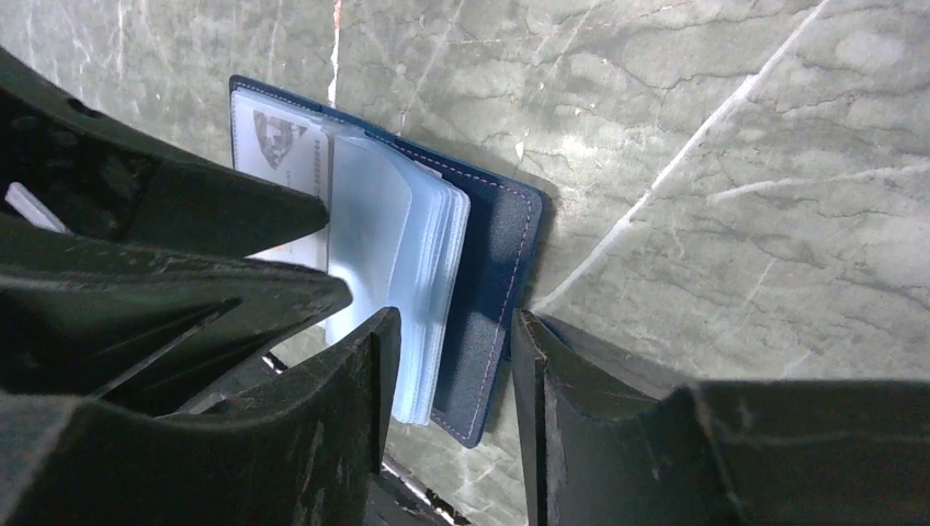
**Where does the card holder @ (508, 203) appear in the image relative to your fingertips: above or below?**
Above.

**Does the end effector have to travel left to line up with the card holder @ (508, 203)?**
No.

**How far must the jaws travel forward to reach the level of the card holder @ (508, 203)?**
Roughly 2.6 centimetres.

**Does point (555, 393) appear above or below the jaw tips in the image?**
Below.

